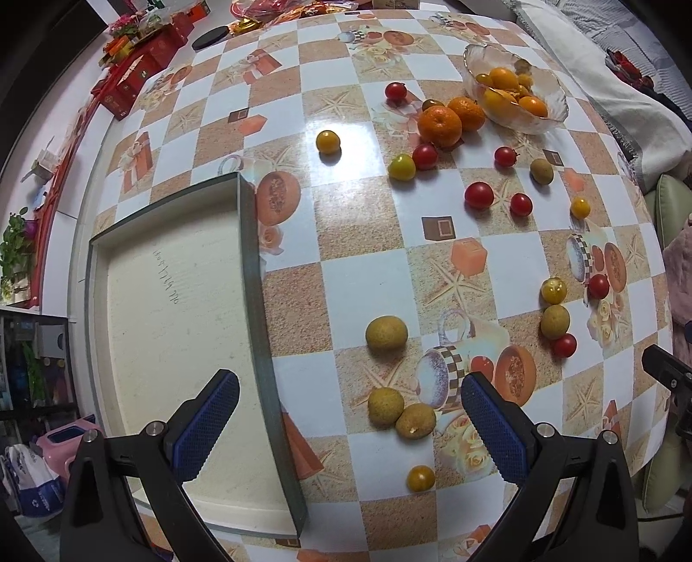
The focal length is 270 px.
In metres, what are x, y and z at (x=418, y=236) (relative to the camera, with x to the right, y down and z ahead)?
(0.053, -0.045, 0.194)

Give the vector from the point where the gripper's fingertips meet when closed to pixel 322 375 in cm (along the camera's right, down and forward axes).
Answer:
(-1.9, 2.3, 5.7)

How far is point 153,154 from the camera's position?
9.27 inches

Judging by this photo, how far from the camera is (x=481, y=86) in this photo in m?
0.165

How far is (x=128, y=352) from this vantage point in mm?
197

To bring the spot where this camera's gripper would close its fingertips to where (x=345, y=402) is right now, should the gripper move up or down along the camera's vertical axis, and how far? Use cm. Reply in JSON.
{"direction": "down", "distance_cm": 4.3}

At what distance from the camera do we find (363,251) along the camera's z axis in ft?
0.643

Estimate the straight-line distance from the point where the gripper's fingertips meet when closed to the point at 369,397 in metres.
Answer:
0.051

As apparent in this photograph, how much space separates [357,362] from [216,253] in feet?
0.475

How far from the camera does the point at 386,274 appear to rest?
19.3cm

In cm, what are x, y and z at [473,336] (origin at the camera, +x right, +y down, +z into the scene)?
(9.2, 3.1, 18.1)

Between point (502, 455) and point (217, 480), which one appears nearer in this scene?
point (502, 455)

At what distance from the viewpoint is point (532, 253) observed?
184 millimetres

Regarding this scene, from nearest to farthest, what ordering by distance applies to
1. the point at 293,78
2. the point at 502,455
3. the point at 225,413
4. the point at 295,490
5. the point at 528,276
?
the point at 502,455
the point at 225,413
the point at 295,490
the point at 528,276
the point at 293,78

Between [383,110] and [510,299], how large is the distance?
20.7 centimetres

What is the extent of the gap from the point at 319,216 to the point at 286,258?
4.2 cm

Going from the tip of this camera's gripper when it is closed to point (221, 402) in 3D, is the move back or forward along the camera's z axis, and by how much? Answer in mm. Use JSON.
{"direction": "back", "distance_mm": 41}

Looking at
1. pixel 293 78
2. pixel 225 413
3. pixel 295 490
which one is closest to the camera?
pixel 225 413

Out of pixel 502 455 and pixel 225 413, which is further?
pixel 225 413

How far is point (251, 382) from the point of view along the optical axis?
0.187 metres

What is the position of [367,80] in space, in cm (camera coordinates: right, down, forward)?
(2.1, -23.5, 22.2)

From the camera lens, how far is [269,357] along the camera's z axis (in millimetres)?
184

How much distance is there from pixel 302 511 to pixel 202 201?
10.78 inches

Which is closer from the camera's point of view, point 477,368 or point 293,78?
point 477,368

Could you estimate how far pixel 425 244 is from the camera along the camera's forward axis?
0.633ft

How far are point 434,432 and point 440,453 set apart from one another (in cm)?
2.1

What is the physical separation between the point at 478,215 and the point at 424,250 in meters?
0.058
